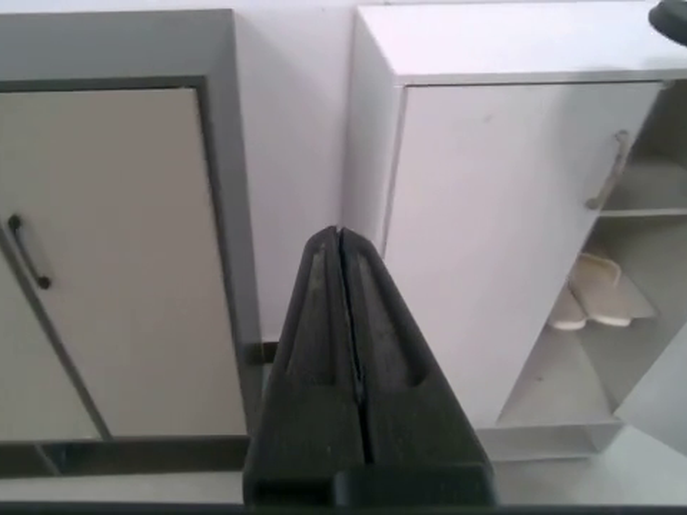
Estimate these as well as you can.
Prompt: closer to camera: the shelf @ (667, 193) or pixel (581, 219)? If something is missing from the image, reply 'n/a'.
Response: pixel (581, 219)

Prompt: How much distance separates the camera from the handle @ (617, 168), in cm? Just the number. If something is missing from the image, reply 'n/a'.
Response: 46.5

